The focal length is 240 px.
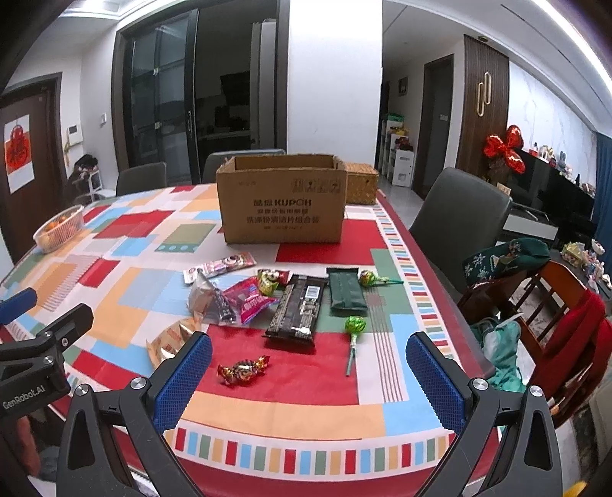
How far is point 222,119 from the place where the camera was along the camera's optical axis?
3.06 metres

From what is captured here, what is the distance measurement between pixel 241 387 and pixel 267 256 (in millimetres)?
251

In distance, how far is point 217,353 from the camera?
0.25m

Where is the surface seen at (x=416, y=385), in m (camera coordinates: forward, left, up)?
(0.215, -0.118, -0.135)

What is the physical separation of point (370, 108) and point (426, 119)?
229.7 cm

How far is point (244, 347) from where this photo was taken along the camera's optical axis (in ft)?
0.86

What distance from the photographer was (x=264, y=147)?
162.2cm

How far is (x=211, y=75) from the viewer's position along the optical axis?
2.58 m

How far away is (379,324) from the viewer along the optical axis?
0.30m

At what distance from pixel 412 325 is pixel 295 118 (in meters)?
1.46

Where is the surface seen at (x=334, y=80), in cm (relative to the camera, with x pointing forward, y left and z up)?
(115.2, -15.6, 115.7)

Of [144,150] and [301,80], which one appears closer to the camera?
[301,80]

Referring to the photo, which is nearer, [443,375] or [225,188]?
[443,375]

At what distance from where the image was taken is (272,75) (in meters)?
1.21

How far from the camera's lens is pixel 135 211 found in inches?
25.05

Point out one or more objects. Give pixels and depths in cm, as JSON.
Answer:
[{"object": "green lollipop", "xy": [354, 327], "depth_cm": 27.0}, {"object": "open cardboard box", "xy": [283, 207], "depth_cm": 40.9}, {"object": "black bar", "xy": [300, 310], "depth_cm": 29.7}, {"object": "woven basket", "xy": [362, 182], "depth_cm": 61.7}, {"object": "gold packet", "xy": [168, 338], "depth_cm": 22.3}, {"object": "green pouch", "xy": [344, 293], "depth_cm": 33.3}]

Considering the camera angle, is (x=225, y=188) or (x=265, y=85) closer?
(x=225, y=188)

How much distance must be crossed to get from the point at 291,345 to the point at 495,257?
22.30 inches
